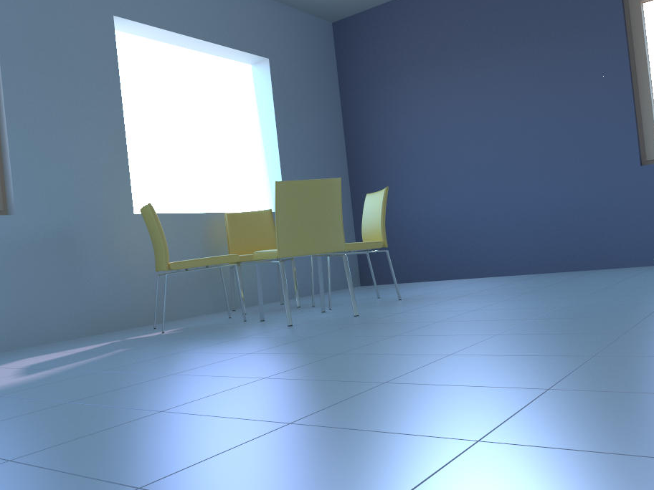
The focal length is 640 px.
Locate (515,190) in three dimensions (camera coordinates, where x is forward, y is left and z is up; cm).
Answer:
(505, -150, 43)

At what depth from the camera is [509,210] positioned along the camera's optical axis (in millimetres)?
5085

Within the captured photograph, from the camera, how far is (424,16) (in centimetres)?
544

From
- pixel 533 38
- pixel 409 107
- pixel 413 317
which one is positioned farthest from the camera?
pixel 409 107

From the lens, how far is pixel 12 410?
1674 mm

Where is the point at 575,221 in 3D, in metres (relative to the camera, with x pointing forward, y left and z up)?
(4.79, -1.87, 0.18)

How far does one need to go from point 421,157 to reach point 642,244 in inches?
74.9

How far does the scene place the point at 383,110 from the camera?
18.8 ft

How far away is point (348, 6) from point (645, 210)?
3.01m

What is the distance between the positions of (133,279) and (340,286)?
7.23 ft

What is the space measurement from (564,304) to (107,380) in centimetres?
186

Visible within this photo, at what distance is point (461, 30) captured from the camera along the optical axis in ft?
17.2

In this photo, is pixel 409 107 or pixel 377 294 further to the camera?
pixel 409 107

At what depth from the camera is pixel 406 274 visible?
18.6 feet

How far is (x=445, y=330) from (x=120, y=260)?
2334 mm

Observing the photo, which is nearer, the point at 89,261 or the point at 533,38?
the point at 89,261

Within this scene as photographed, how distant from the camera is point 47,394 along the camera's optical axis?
1859 millimetres

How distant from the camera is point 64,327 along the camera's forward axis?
3.57 m

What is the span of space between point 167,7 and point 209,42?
41 centimetres

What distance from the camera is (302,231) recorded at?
123 inches

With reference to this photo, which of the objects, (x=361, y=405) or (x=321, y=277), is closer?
(x=361, y=405)

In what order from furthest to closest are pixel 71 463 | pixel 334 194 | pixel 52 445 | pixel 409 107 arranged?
pixel 409 107 → pixel 334 194 → pixel 52 445 → pixel 71 463

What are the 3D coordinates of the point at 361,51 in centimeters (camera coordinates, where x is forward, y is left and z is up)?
(583, -32, 177)
